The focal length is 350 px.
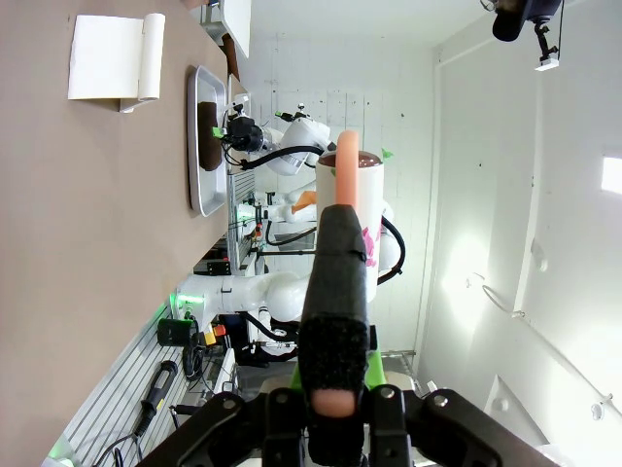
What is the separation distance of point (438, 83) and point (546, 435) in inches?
140.15

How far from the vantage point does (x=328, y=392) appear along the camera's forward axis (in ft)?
0.30

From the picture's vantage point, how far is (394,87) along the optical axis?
3.61 m

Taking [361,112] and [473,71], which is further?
[361,112]

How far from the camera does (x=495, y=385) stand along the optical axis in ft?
7.90

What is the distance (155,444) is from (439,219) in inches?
142.20

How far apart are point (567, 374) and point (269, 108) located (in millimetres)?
3618

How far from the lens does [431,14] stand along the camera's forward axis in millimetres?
2635

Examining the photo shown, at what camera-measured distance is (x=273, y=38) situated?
3.47 meters

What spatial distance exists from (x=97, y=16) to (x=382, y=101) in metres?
3.73

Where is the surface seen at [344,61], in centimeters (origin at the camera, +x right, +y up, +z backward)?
(37.1, 194.8, -354.3)

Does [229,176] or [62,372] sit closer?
[62,372]

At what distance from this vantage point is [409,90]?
142.45 inches

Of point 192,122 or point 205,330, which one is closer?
point 192,122

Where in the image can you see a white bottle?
(369,195)

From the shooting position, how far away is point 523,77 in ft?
6.63

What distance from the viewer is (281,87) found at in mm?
3610

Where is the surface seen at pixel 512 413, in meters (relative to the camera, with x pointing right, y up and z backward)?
(1.502, -1.292, -2.104)
